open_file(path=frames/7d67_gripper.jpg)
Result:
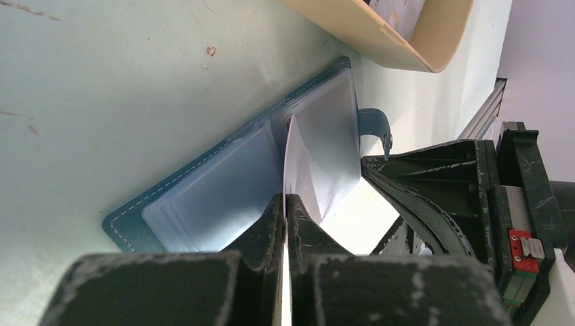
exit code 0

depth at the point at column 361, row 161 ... 22.4 centimeters
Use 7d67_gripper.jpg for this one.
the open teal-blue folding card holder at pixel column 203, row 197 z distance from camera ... 12.5 centimeters
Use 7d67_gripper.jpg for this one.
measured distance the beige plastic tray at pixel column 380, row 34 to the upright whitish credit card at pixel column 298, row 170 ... 8.1 centimeters
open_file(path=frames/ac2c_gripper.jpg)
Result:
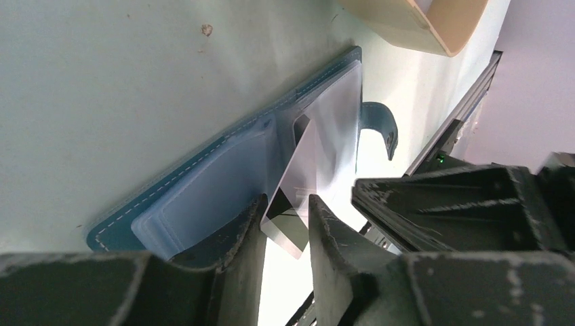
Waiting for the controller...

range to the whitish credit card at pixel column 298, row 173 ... 15.4 centimeters
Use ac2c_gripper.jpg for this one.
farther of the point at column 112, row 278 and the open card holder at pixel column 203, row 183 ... the open card holder at pixel column 203, row 183
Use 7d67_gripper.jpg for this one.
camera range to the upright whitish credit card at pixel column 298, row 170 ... 16.7 centimeters
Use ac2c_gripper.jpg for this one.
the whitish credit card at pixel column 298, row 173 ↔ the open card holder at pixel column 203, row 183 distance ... 5.7 centimeters
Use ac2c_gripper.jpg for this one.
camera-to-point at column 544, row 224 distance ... 12.6 centimeters
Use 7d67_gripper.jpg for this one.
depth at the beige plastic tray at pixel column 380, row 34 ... 13.4 centimeters
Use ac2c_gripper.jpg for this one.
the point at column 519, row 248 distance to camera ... 13.3 centimeters
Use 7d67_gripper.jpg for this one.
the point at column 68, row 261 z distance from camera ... 10.2 centimeters
